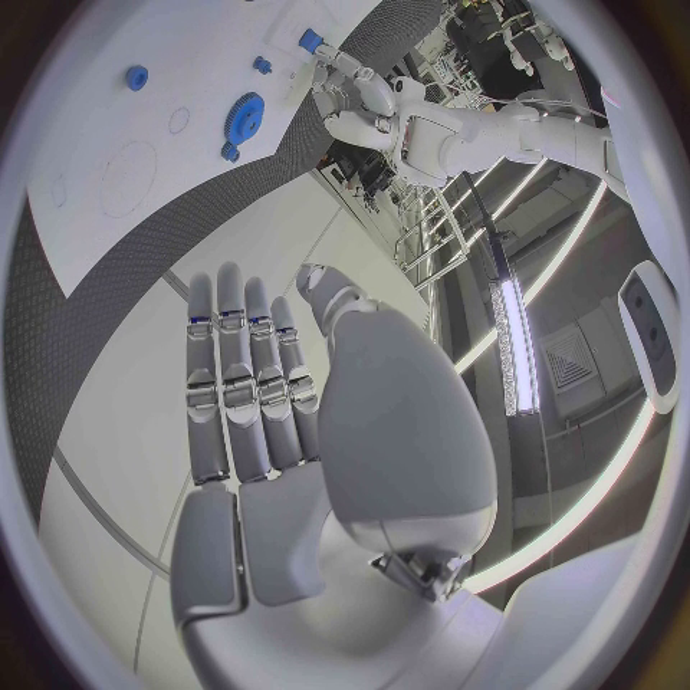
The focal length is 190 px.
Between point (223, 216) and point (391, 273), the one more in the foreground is point (223, 216).
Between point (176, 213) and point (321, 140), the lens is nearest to point (176, 213).
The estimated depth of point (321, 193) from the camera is 982 mm.
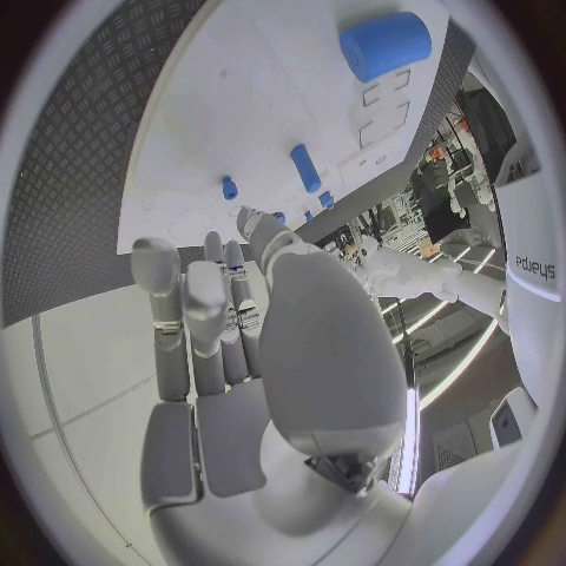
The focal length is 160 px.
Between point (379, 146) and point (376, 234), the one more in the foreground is point (379, 146).
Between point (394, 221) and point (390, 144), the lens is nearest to point (390, 144).
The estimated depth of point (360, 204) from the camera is 460 mm.
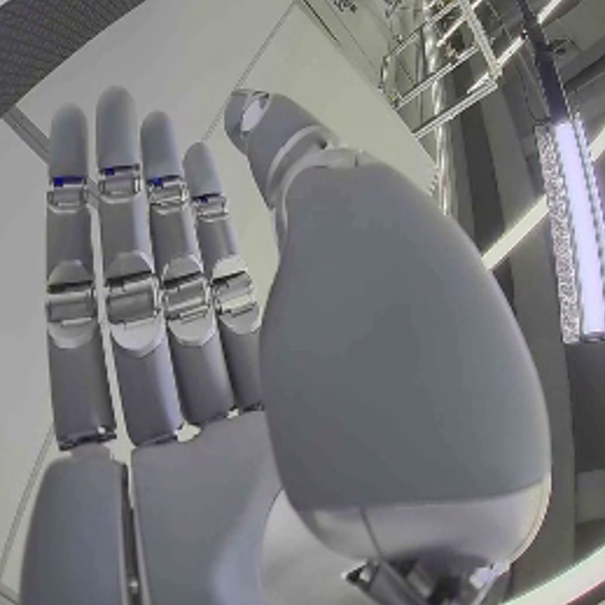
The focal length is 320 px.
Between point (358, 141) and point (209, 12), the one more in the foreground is point (209, 12).
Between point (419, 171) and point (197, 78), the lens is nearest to point (197, 78).
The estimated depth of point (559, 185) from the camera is 481 mm.
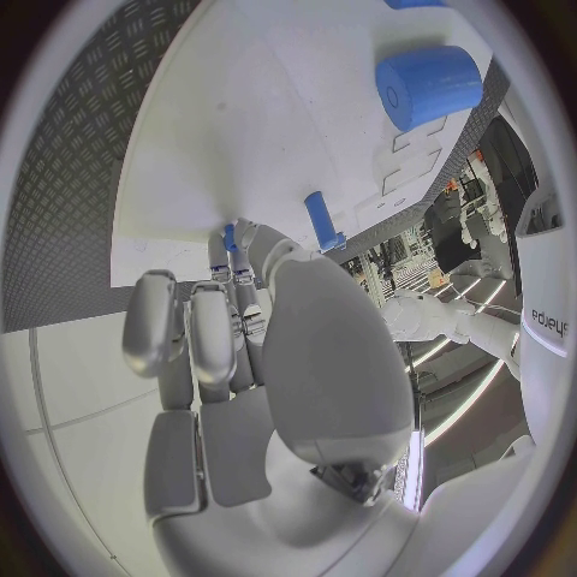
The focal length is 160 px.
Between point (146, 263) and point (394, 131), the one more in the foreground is point (394, 131).
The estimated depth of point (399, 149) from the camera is 99 mm.
